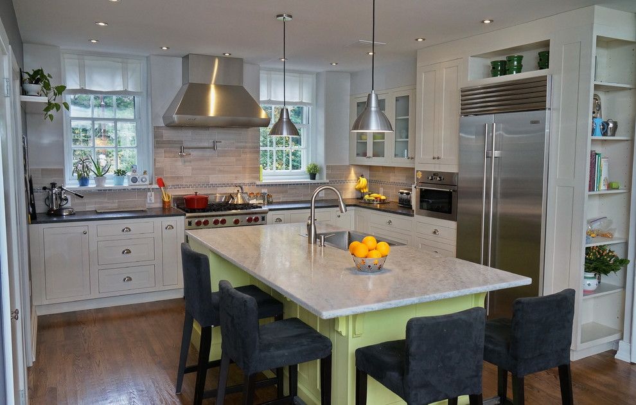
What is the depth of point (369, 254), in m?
2.936
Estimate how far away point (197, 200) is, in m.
5.855
